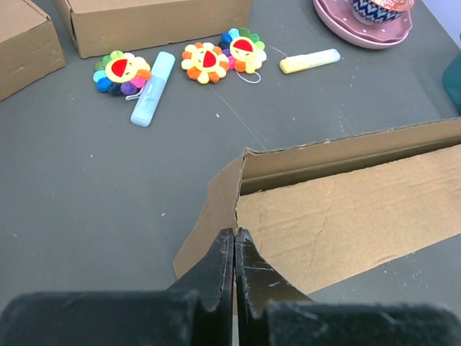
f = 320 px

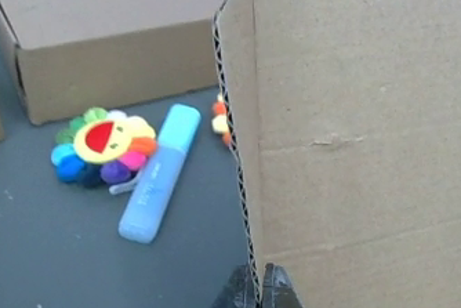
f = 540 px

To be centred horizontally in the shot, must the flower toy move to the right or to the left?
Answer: right
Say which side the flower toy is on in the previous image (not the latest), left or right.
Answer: left
